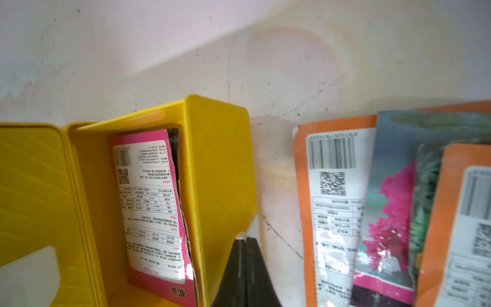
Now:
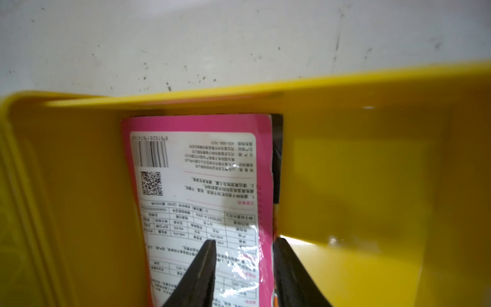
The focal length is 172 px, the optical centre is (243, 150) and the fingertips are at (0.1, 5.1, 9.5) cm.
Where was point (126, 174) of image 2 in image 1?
[112, 172]
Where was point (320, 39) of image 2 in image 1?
[220, 83]
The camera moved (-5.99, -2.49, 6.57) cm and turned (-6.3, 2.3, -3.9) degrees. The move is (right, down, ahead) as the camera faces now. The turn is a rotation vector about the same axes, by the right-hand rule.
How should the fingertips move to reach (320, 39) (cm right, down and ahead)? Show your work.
Same point in image 1: (220, 83)
Lens distortion: small
Without the rotation = (220, 83) rotated by (6.3, -2.3, 3.9) degrees = (217, 58)
Parallax in x = 217 - 320 = -103 px
Pixels from centre = 217 - 243 = -26 px
Depth = (focal length × move right - pixels from centre × move ahead) / parallax = (172 × (-5.99) - (-26) × 6.57) / (-103) = (-1030.28 - (-170.82)) / (-103) = -859.46 / (-103) = 8.3 cm
Right of the camera ≈ 3.7 cm
Down from the camera ≈ -5.0 cm
Offset = (right, down, depth) - fingertips = (3.7, -5.0, 8.3) - (0.1, 5.1, 9.5) = (3.6, -10.1, -1.2) cm
If I closed now, would that point be between the fingertips? no
